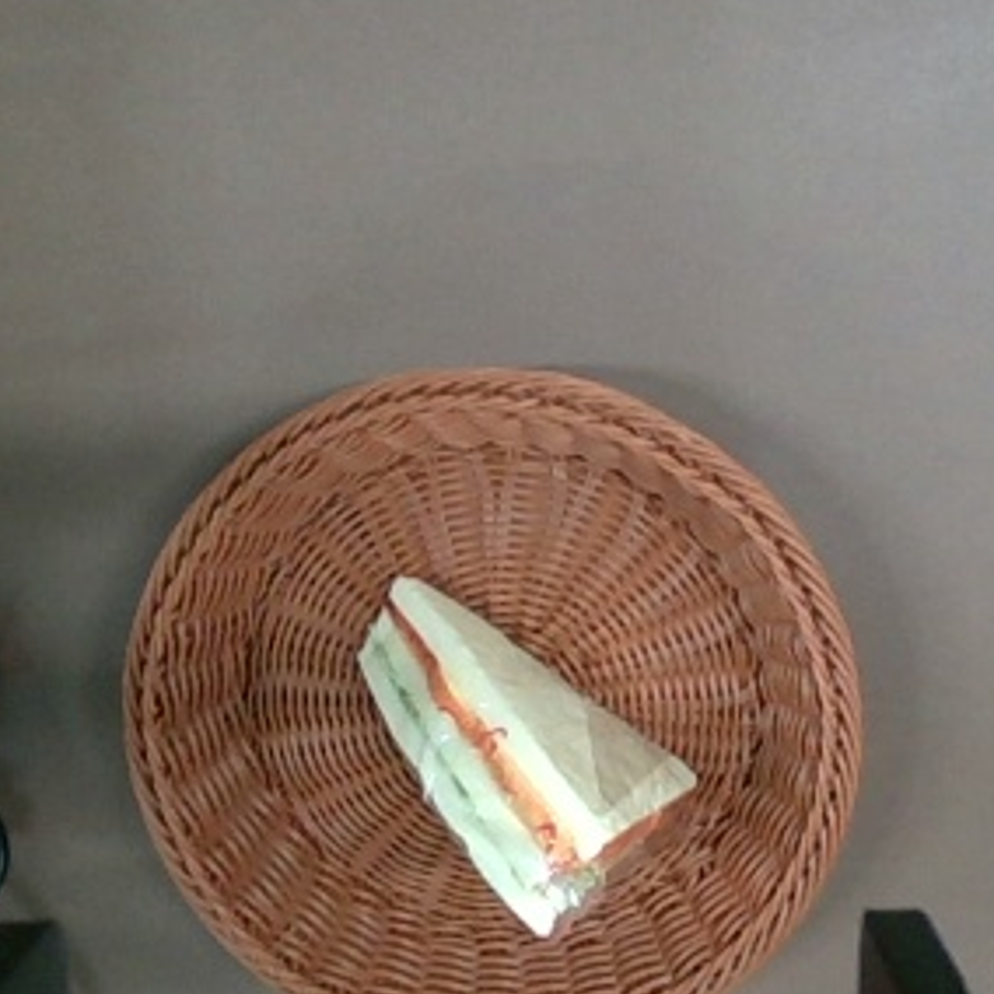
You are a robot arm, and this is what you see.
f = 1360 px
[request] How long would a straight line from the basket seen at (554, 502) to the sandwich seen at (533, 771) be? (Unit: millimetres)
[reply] 119 mm
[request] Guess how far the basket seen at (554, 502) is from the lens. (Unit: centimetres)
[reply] I'd estimate 55.8 cm.
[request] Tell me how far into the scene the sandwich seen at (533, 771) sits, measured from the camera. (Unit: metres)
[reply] The depth is 0.487 m.
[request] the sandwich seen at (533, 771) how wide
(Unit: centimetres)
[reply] Just about 6.8 cm.
